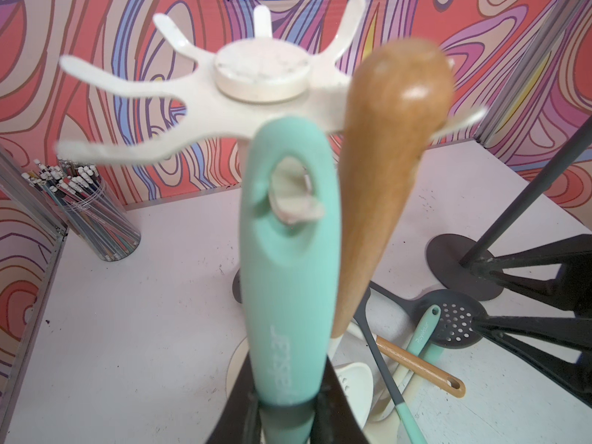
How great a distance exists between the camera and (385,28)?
0.517 meters

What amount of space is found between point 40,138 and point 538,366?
73.5 cm

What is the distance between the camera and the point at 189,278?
1.518ft

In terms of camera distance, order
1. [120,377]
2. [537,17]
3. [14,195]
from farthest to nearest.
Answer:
[537,17]
[14,195]
[120,377]

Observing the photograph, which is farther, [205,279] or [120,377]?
[205,279]

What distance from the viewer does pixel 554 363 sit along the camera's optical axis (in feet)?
0.620

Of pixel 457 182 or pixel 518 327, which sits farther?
pixel 457 182

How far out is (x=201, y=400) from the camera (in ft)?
1.152

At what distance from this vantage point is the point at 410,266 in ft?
1.673

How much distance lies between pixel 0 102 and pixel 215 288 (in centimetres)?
45.7

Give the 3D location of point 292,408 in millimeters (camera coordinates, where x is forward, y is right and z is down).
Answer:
(61, -1, 43)

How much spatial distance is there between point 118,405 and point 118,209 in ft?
0.978

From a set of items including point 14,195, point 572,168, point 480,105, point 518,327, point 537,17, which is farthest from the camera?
point 480,105

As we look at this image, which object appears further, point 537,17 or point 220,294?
point 537,17

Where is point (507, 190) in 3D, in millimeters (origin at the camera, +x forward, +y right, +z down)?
(663, 535, -76)

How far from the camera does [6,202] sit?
0.429m

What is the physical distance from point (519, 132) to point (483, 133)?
8.9cm

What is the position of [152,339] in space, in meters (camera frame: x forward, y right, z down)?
(0.394, -0.235, 0.180)

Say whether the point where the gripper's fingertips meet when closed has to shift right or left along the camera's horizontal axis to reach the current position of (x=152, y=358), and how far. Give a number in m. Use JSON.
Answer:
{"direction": "left", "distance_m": 0.219}

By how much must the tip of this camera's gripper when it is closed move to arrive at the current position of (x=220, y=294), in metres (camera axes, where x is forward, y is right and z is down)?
(0.352, -0.134, 0.075)

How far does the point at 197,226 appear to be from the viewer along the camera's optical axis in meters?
0.538

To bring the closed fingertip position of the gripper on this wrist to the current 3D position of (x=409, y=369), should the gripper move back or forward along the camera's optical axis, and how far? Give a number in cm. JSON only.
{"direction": "forward", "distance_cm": 26.6}

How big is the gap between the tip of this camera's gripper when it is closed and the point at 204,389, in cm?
34.5

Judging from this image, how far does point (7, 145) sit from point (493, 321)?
737mm

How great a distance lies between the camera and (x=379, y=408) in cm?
34.7

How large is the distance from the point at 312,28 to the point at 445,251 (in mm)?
492

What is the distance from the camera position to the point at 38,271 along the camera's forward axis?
47.4 cm
